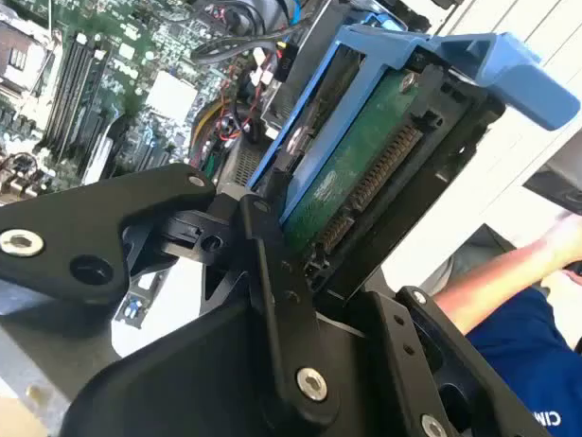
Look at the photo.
point column 131, row 150 distance from lens - 44.9 centimeters.
est. distance point column 367, row 131 to point column 309, row 16 - 22.5 centimeters.
point column 229, row 139 depth - 40.6 centimeters.
